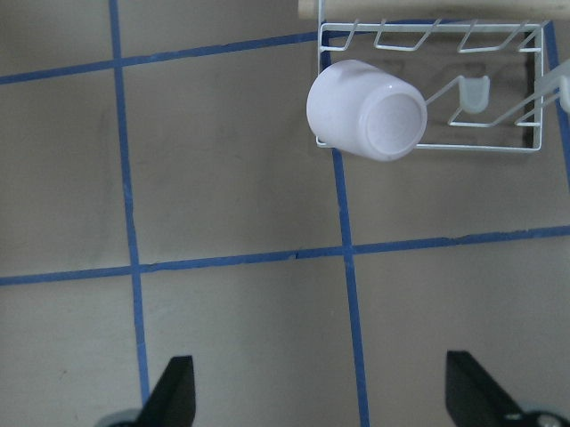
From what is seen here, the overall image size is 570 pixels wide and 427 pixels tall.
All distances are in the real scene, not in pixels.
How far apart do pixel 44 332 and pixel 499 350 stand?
49.9 cm

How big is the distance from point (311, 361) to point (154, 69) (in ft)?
1.209

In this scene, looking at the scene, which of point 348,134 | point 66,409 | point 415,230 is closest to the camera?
point 348,134

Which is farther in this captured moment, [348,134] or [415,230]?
[415,230]

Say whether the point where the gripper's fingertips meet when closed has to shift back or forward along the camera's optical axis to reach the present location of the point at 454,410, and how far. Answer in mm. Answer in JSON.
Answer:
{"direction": "back", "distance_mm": 21}

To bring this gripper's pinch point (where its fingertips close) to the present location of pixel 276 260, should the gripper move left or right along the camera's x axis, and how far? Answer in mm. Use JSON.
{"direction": "left", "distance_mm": 26}

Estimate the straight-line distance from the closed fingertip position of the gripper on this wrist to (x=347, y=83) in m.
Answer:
0.217

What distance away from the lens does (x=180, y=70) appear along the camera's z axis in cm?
46.5

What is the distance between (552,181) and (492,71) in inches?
5.12

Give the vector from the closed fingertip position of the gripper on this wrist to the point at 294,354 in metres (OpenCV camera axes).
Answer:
(-0.006, 0.095, 0.283)

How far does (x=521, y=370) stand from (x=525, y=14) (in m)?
0.341

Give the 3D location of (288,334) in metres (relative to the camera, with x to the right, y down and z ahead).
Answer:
(-0.002, 0.133, 0.444)

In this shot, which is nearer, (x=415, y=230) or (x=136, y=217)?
(x=415, y=230)

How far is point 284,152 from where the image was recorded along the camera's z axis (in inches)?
17.75

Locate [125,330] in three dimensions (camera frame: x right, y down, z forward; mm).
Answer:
(-185, 134, 461)

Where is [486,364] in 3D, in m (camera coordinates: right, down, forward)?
(0.203, 0.159, 0.424)

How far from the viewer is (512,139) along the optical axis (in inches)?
16.89

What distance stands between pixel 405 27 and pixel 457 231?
22.4 centimetres

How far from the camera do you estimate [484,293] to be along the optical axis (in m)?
0.427

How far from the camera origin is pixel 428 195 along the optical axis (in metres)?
0.435

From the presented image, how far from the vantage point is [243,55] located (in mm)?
459

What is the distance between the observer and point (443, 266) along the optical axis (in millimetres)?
431

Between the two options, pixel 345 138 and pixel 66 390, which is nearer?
pixel 345 138

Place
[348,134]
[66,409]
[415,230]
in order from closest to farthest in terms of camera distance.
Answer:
[348,134], [415,230], [66,409]

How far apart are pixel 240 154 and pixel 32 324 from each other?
0.309 metres

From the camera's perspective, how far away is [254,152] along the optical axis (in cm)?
45.4

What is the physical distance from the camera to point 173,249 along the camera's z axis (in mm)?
459
